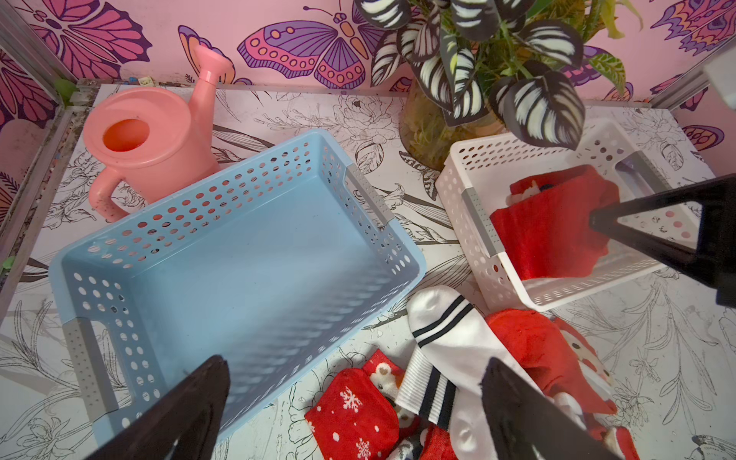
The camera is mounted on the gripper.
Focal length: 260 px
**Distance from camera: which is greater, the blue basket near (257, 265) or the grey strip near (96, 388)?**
the blue basket

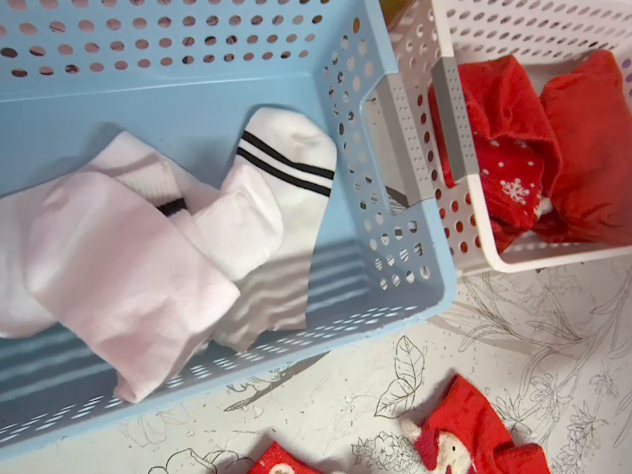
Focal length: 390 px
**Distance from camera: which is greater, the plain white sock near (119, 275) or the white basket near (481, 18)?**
the white basket

